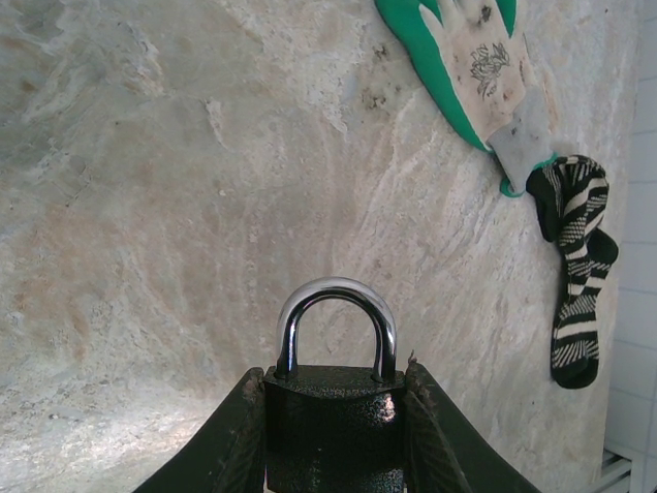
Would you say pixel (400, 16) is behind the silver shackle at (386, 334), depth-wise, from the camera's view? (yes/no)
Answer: yes
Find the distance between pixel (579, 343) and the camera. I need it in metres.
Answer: 0.417
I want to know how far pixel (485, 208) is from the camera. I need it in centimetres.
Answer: 33.3
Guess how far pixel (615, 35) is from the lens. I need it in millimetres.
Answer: 436
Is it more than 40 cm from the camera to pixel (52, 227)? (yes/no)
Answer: no
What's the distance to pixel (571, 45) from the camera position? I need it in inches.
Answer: 15.4
